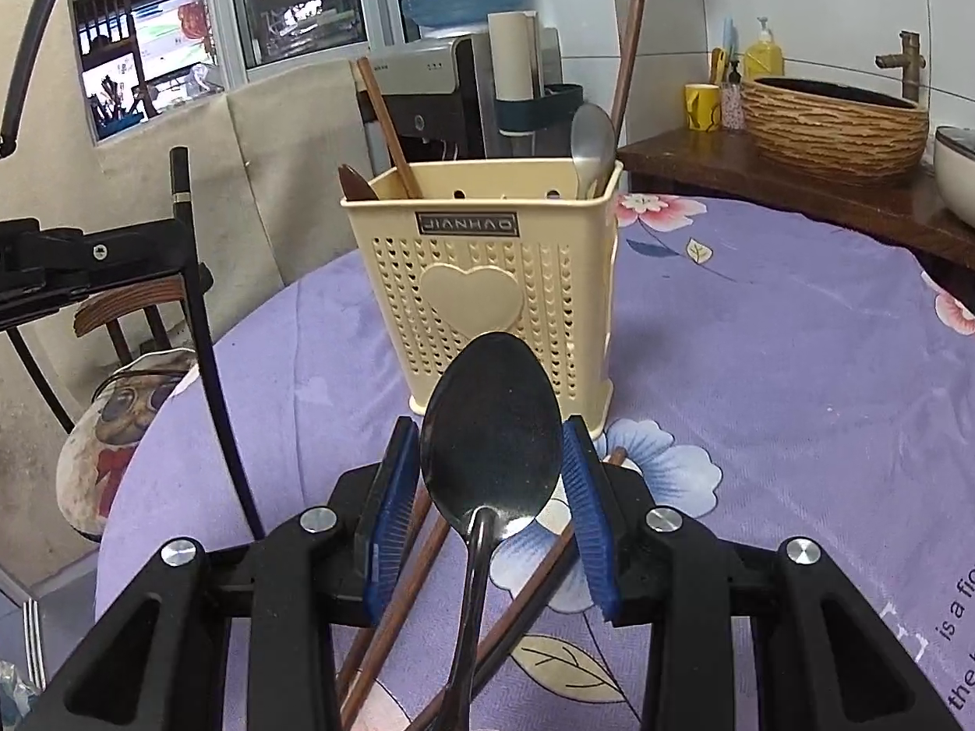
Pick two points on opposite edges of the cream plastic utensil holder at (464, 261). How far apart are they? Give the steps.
Real size ≈ 13.3 cm
Opposite edges: (373, 288), (611, 299)
Size in pixels = sqrt((611 - 373)^2 + (299 - 288)^2) = 238 px
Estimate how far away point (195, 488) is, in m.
0.275
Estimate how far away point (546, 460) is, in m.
0.117
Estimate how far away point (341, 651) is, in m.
0.178
